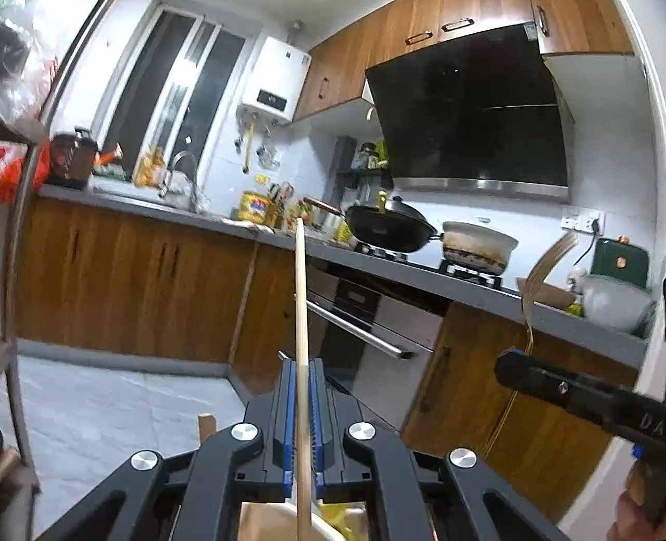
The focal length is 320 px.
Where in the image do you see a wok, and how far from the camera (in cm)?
[390,225], 111.8 cm

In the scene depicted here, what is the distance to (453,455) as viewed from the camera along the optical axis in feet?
0.21

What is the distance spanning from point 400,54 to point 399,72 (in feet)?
0.32

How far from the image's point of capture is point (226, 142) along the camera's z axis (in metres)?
1.84

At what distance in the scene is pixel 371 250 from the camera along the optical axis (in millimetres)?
1263

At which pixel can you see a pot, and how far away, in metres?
(478,251), 0.837 metres

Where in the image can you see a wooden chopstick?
(300,316)

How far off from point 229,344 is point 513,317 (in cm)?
135.1

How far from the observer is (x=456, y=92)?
1.06 meters

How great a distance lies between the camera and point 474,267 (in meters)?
0.86

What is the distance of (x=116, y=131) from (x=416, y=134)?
5.698 ft

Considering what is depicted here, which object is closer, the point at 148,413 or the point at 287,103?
the point at 148,413

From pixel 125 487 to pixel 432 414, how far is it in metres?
0.68

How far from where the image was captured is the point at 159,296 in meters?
1.28

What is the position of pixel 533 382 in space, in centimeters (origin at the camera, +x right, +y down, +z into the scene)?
(9.9, 5.1, 12.7)

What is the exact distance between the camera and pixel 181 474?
62mm

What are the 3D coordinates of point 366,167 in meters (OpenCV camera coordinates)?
(0.190, -0.555, 1.675)

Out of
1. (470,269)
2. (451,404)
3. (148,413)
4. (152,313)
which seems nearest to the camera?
(451,404)

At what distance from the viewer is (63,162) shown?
97.8cm

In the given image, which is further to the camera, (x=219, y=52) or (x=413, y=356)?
(x=219, y=52)
